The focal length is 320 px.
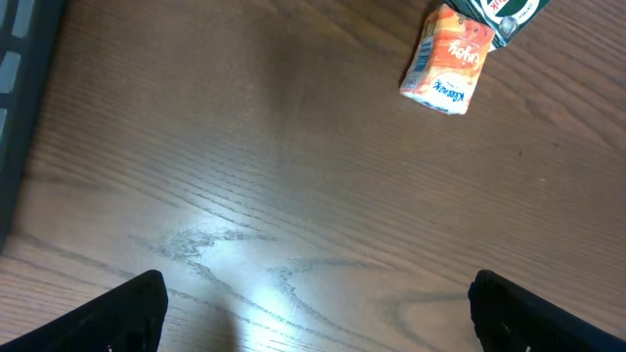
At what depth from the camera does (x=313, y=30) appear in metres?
0.26

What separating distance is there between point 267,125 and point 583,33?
1.030 ft

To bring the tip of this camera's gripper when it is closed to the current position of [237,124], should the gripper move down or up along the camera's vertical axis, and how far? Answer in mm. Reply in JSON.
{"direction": "up", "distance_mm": 77}

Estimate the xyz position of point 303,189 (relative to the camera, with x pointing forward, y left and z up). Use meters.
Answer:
(0.280, 0.010, -0.011)

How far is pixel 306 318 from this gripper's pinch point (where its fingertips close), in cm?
22.6

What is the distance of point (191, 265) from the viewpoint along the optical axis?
27.4 centimetres

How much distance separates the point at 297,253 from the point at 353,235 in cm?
5.4

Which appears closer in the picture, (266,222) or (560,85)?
(266,222)

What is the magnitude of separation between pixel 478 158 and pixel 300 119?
17.4cm

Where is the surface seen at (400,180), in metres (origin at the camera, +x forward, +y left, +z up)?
(0.293, -0.079, -0.003)

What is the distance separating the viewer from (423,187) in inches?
11.72

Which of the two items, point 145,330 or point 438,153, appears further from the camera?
point 438,153

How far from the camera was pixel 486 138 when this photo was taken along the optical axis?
30.1 centimetres

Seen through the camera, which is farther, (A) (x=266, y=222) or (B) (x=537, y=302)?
(A) (x=266, y=222)

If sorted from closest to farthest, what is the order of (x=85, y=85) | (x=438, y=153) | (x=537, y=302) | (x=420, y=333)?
(x=537, y=302), (x=85, y=85), (x=438, y=153), (x=420, y=333)

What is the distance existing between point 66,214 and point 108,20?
0.514 feet

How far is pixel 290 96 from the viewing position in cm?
26.8

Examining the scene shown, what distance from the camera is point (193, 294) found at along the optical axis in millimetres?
278

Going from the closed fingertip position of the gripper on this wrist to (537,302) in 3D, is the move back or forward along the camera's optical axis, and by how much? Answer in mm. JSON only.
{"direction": "back", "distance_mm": 25}

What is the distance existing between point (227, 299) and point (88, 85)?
0.686 feet

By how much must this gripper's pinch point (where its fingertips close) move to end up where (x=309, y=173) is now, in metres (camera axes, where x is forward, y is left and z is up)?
(0.184, 0.004, 0.037)

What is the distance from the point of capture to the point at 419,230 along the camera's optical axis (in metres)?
0.30

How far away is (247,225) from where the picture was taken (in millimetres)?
277

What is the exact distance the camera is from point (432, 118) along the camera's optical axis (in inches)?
11.40

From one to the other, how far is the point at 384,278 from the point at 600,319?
26.4cm

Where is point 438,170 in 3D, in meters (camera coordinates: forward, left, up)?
(0.298, -0.116, 0.006)

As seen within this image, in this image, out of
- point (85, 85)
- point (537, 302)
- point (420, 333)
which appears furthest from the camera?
point (420, 333)
